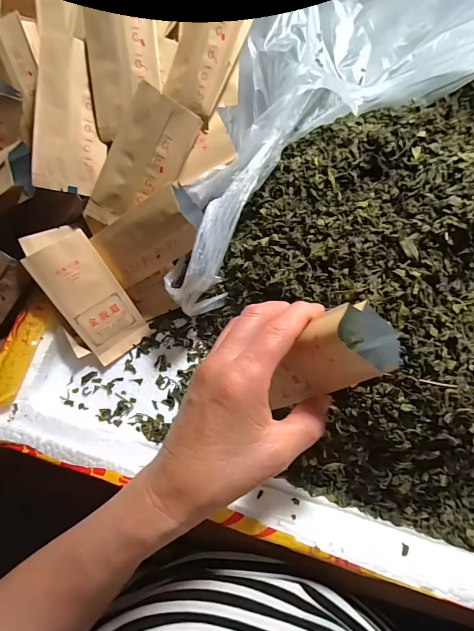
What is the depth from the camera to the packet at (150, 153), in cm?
26.7
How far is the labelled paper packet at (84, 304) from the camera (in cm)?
29.2
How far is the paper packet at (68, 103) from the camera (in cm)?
26.5
